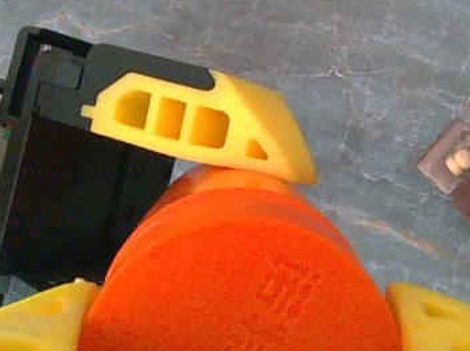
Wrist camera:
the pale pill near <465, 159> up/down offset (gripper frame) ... Down by 79 mm.
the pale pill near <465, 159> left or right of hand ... Right.
